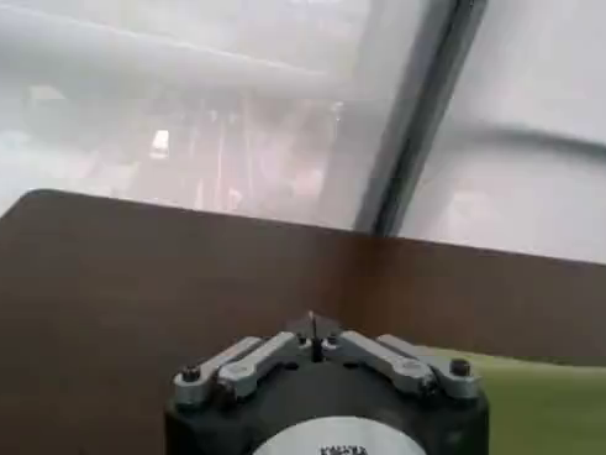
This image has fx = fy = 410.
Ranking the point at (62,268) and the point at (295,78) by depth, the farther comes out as the point at (295,78).
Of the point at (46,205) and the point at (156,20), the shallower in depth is the point at (46,205).
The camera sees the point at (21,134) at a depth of 60.3cm.
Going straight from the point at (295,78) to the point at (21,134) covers 42.5cm.
